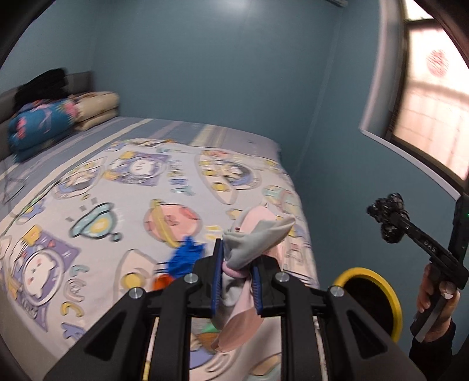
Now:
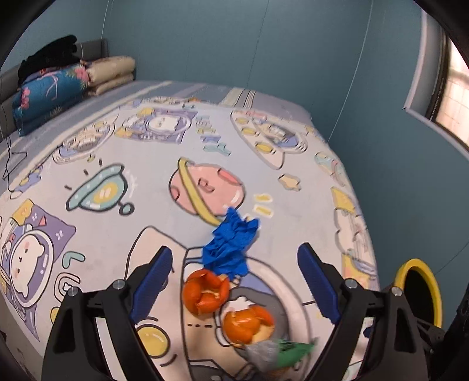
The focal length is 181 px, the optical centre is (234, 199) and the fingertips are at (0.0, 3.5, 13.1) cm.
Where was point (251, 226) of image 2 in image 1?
[199, 248]
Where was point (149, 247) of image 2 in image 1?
[133, 262]
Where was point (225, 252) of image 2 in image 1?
[180, 264]
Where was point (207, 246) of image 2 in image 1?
[170, 261]
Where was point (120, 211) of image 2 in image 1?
[111, 238]
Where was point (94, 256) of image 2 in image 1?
[95, 268]
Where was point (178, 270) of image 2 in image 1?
[152, 276]
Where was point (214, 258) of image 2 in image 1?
[173, 268]
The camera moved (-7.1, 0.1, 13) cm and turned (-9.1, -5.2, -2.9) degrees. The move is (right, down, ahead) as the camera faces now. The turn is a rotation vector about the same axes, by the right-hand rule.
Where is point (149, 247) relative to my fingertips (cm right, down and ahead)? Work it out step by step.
In image 1: (133, 262)
Lens distortion: too large to triangulate
Depth ≈ 24.0 cm
Right of the camera ≈ -12.7 cm
Down from the camera ≈ 7.2 cm
Offset = (right, down, depth) − fingertips = (-12.7, 7.2, 24.0) − (0.0, 3.5, 13.1) = (-12.7, 3.7, 10.9) cm
Between the fingers? no
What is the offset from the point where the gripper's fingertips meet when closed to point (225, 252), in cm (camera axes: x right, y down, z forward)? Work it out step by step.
In image 1: (180, 264)
Lens distortion: too large to triangulate
Depth ≈ 22.6 cm
Right of the camera ≈ -1.2 cm
Down from the camera ≈ 6.9 cm
Offset = (right, down, depth) − fingertips = (-1.2, 6.9, 22.6) − (0.0, 3.5, 13.1) = (-1.2, 3.4, 9.5) cm
Between the fingers? no
